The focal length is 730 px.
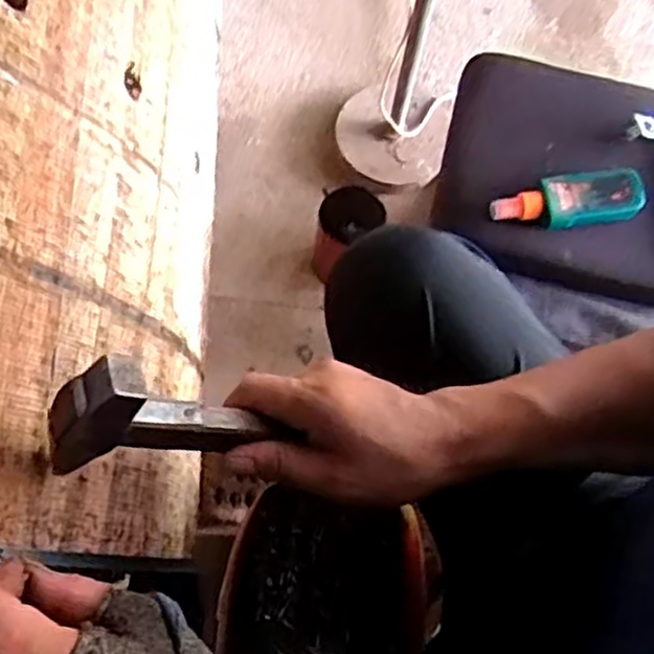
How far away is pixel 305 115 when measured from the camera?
111.8cm

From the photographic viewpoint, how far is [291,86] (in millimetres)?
1161

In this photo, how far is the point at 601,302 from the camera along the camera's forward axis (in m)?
0.782

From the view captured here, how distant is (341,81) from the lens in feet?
3.797

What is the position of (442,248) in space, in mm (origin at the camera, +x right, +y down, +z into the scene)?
(92, -61, 598)

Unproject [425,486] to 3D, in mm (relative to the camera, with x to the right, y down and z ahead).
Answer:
(54, 88, 396)

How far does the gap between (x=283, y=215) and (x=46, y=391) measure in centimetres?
72.2

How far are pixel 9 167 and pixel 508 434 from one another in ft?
0.999

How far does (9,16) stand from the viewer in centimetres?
40.9

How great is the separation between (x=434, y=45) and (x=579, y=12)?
0.260 metres

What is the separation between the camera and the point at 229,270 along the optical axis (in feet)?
3.343

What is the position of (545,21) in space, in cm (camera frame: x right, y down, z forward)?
(34.6, -48.0, 122.6)

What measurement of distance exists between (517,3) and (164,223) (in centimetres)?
93.6

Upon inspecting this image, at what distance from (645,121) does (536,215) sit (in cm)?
16.3

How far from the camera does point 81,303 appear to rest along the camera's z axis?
1.335 ft

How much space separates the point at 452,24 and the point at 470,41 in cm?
4.3

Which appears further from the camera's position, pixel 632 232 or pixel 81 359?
pixel 632 232

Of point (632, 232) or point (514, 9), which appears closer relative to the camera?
point (632, 232)

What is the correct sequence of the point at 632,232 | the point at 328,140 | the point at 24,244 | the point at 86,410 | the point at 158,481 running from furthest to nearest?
1. the point at 328,140
2. the point at 632,232
3. the point at 158,481
4. the point at 24,244
5. the point at 86,410

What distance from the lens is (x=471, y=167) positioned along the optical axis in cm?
76.4

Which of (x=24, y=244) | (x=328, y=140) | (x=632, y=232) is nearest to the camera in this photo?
(x=24, y=244)

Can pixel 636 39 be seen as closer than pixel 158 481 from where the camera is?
No

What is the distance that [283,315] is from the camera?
0.997 metres
